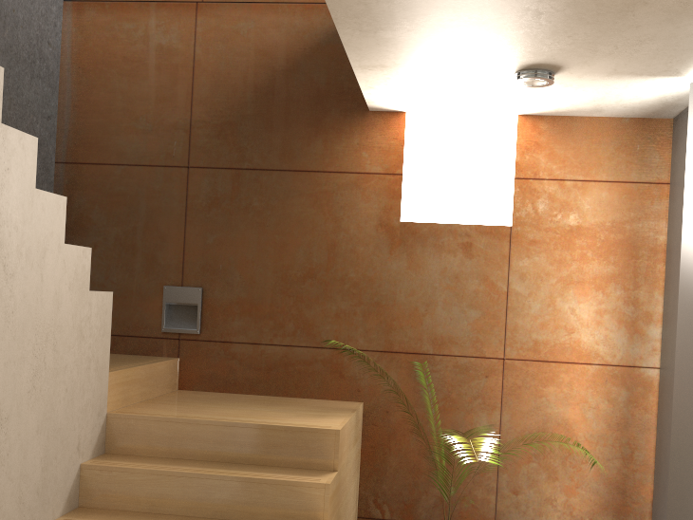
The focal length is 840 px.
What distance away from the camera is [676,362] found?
11.8 ft

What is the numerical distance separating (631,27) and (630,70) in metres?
0.57

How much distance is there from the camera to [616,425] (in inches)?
174

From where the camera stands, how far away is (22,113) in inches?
176

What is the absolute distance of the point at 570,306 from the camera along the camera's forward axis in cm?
448

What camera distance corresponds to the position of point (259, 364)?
4662 mm

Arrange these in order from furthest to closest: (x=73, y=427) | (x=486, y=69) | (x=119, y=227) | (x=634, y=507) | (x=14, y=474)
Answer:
(x=119, y=227) > (x=634, y=507) > (x=486, y=69) > (x=73, y=427) > (x=14, y=474)

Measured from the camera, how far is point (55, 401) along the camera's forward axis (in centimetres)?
322

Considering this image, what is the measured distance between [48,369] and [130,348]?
5.26ft

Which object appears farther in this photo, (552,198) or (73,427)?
(552,198)

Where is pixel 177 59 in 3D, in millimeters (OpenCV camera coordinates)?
(-957, -1131, 4808)

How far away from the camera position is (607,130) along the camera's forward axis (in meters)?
4.51

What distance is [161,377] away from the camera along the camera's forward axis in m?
4.43

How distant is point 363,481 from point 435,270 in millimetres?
1218

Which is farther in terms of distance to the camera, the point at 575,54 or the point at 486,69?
the point at 486,69

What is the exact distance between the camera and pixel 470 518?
14.7 ft

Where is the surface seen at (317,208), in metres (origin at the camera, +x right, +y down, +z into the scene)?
(-0.16, -0.28, 4.67)

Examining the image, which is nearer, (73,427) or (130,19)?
(73,427)

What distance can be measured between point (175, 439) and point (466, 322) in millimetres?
1711

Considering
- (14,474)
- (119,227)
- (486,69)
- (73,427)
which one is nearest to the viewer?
(14,474)

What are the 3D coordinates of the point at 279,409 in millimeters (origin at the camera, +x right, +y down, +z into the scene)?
(-331, 739, 4128)

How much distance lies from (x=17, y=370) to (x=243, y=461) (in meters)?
1.11

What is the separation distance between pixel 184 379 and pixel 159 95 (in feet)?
5.29
